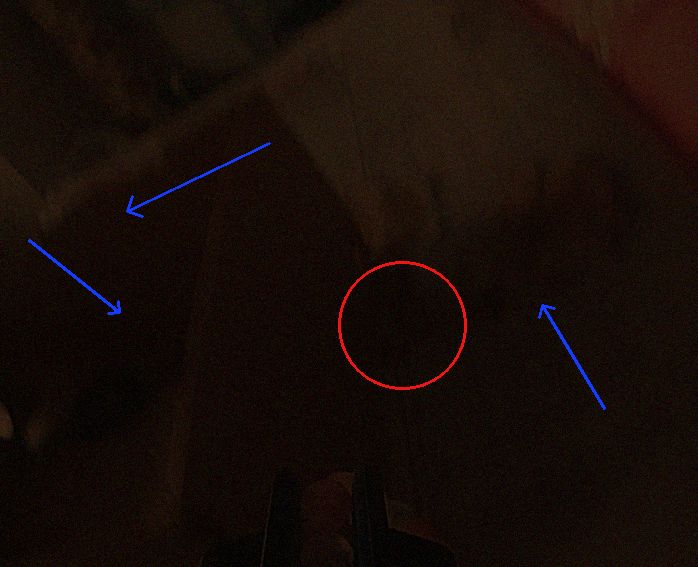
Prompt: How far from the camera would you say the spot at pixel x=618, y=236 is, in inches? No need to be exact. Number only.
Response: 10

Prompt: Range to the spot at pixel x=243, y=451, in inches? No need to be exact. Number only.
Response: 7

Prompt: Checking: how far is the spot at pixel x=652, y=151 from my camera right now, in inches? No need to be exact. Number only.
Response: 11

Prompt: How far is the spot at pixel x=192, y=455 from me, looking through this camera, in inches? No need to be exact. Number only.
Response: 6

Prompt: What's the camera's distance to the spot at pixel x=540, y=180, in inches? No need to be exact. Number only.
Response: 12

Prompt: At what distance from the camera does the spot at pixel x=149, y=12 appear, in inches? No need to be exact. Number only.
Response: 78

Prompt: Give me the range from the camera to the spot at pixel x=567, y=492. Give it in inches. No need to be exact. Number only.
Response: 8

